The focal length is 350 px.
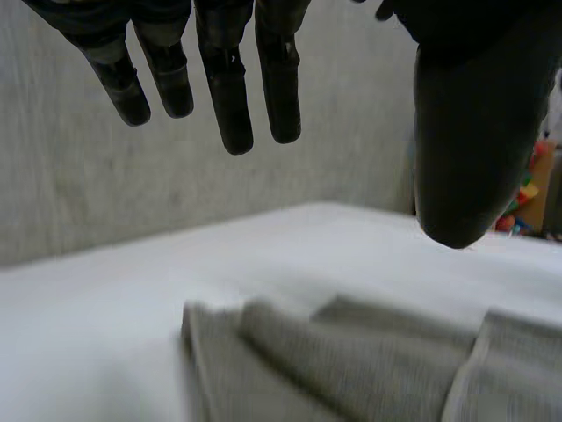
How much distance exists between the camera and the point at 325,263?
528 mm

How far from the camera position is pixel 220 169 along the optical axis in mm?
748

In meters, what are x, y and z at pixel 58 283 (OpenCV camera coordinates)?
(-0.299, 0.093, 0.457)

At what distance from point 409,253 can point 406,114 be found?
82.2cm

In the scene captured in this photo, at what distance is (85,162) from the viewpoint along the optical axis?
56.7 centimetres

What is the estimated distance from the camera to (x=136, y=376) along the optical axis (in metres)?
0.273

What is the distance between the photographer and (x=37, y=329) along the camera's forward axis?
34.6 cm

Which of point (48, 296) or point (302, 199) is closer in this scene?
point (48, 296)

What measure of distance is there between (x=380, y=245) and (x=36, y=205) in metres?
0.565

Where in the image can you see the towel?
(351,370)

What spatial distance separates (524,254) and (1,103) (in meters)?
0.839

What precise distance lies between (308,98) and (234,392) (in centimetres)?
78.6

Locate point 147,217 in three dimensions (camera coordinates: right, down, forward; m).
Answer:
(-0.255, 0.007, 0.655)

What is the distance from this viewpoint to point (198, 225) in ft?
2.407

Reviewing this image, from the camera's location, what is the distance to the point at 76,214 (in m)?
0.571

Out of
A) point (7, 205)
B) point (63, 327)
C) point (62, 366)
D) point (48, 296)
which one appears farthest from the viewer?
point (7, 205)

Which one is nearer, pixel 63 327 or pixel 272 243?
pixel 63 327

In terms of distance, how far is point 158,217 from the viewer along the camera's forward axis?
0.670 meters
